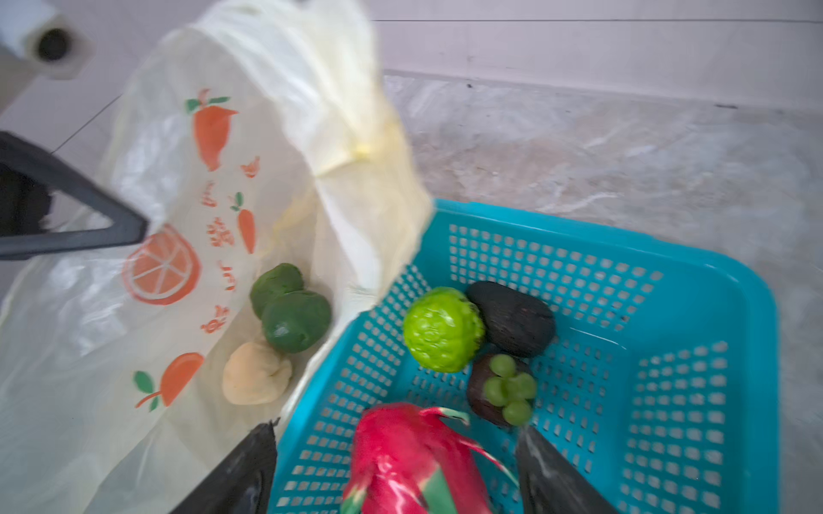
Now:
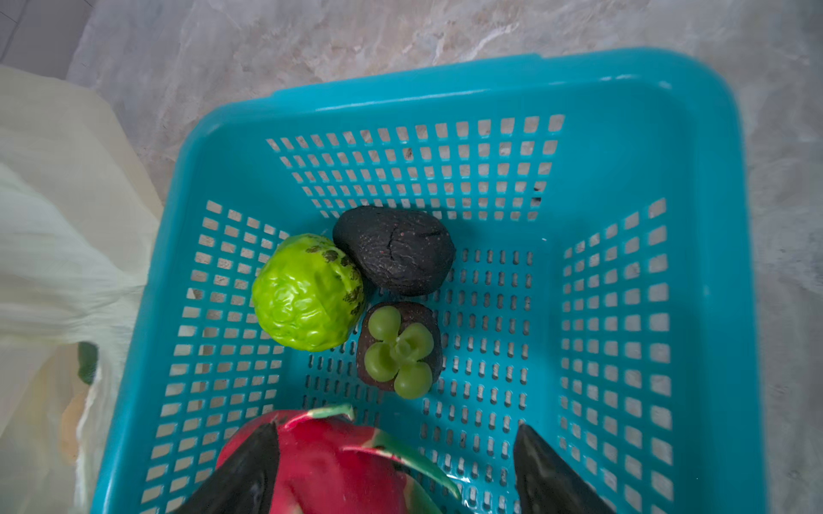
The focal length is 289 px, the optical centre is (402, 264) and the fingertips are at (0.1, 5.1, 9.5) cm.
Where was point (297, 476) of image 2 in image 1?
[433, 446]
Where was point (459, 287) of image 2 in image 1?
[547, 362]
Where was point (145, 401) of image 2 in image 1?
[340, 360]
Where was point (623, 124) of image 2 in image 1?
[703, 291]
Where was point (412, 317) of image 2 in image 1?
[521, 368]
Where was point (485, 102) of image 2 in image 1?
[613, 250]
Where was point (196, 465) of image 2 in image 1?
[340, 420]
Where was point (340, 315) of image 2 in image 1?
[468, 350]
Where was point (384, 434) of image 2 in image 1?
[483, 447]
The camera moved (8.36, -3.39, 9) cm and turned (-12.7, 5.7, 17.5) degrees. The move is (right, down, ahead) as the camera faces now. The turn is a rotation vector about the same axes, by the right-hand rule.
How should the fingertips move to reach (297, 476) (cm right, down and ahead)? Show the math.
In image 1: (433, 446)
Lens distortion: small
Corrected for the turn = (433, 446) rotated by (12.7, -5.7, -17.5) degrees = (441, 354)
Shift in x = 441 − 297 = 144 px
Pixels from centre = 441 − 402 = 39 px
Depth = (focal length × move right − pixels from centre × move ahead) / shift = (289 × 8.36 − 39 × 9) / 144 = (2416.04 − 351) / 144 = 2065.04 / 144 = 14.3 cm
Right of the camera ≈ -5.3 cm
Down from the camera ≈ 9.8 cm
From the fingertips = (right, down, depth) − fingertips = (-5.3, 9.8, 14.3) − (0.1, 5.1, 9.5) = (-5.4, 4.7, 4.8) cm
Between the fingers? no
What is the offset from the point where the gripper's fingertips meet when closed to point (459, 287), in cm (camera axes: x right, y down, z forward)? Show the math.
In image 1: (547, 362)
Lens distortion: small
Corrected for the turn = (547, 362) rotated by (12.7, -5.7, -17.5) degrees = (520, 253)
Shift in x = 520 − 459 = 61 px
Pixels from centre = 520 − 402 = 118 px
Depth = (focal length × move right − pixels from centre × move ahead) / shift = (289 × 8.36 − 118 × 9) / 61 = (2416.04 − 1062) / 61 = 1354.04 / 61 = 22.2 cm
Right of the camera ≈ 4.4 cm
Down from the camera ≈ 1.6 cm
From the fingertips = (right, down, depth) − fingertips = (4.4, 1.6, 22.2) − (0.1, 5.1, 9.5) = (4.3, -3.5, 12.7) cm
Between the fingers? no
